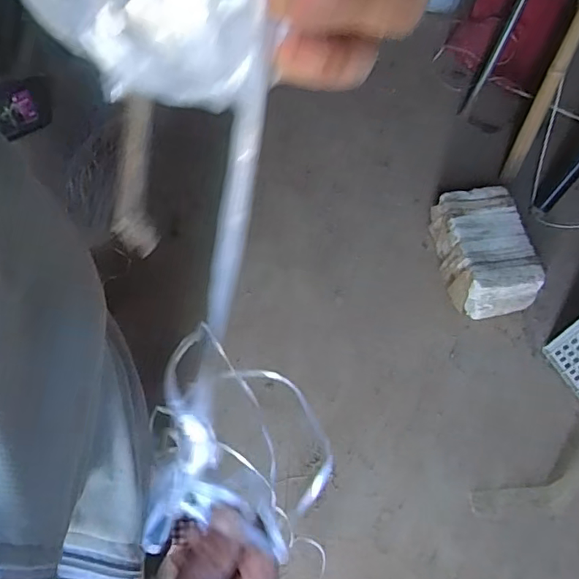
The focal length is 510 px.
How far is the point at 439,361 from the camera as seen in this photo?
1511 millimetres

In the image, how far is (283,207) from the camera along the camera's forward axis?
6.057 feet

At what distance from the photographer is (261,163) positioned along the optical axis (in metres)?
1.857

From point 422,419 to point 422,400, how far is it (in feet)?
0.185

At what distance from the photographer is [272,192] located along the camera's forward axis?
1867mm

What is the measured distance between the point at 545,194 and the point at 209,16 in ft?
6.425

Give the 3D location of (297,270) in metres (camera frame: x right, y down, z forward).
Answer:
(0.026, -0.063, 1.749)

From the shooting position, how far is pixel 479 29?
7.120ft

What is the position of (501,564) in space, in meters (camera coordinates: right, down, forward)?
(0.519, 0.675, 1.259)

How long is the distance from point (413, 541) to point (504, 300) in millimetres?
723

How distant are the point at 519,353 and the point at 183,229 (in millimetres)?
1116

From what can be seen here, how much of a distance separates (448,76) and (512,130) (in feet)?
1.433

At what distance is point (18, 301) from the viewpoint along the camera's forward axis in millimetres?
179

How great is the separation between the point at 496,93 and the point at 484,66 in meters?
0.166

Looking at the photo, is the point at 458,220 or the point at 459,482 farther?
the point at 458,220

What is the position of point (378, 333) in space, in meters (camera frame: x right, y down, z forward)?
(0.278, 0.138, 1.605)

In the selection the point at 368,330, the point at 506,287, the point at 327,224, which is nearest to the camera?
the point at 506,287

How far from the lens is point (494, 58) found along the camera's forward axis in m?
2.129

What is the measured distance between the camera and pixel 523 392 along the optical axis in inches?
57.88

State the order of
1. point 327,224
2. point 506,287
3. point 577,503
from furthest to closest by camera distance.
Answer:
1. point 327,224
2. point 506,287
3. point 577,503

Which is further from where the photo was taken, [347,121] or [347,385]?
[347,121]

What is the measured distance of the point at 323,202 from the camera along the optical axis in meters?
1.845

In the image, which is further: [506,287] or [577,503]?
[506,287]
